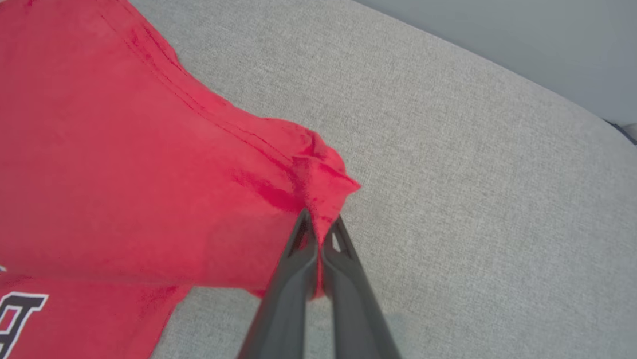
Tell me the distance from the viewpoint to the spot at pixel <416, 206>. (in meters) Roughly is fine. Somewhere near 0.21 metres.
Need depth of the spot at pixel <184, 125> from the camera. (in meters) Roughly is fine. Around 0.19 metres.
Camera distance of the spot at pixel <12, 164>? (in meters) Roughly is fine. Maybe 0.17 metres.
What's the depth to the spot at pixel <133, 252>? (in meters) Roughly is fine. Looks like 0.16 metres.
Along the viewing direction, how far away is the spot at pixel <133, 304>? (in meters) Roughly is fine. About 0.16 metres.
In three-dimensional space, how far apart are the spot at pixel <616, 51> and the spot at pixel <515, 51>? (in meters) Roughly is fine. It comes to 0.11 metres.
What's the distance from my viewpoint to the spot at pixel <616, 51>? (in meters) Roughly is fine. The depth is 0.34 metres.
